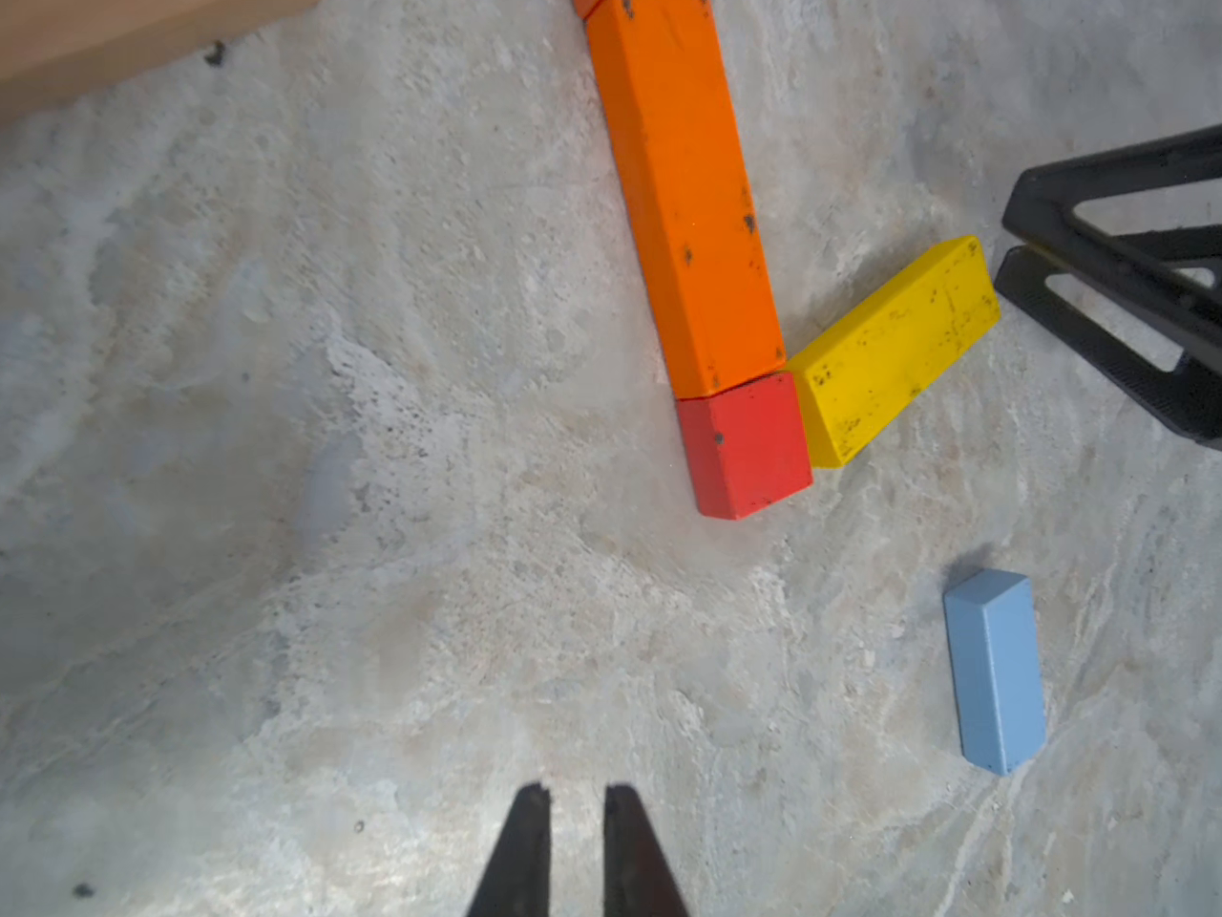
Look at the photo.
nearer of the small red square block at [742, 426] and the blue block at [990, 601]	small red square block
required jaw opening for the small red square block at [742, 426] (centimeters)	3.2
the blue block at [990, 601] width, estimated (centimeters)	3.1
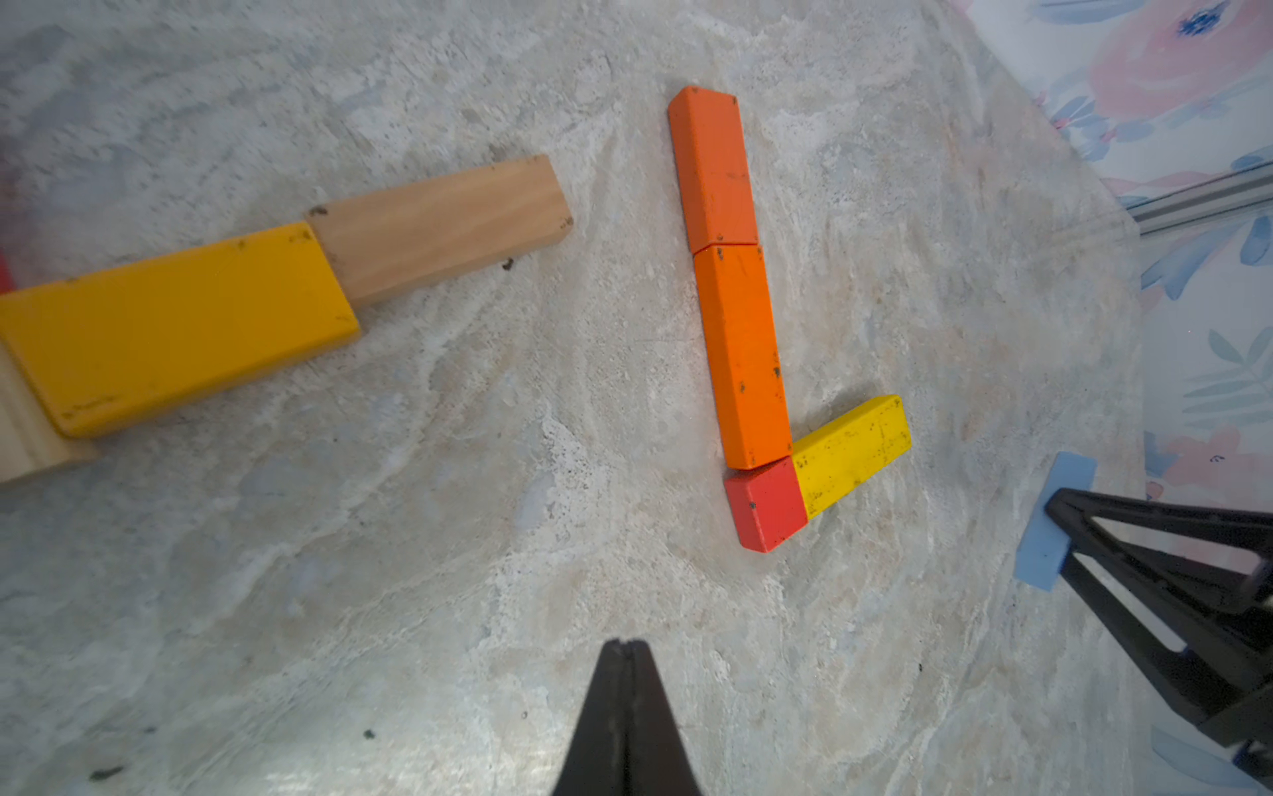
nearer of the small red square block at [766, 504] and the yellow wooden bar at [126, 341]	yellow wooden bar
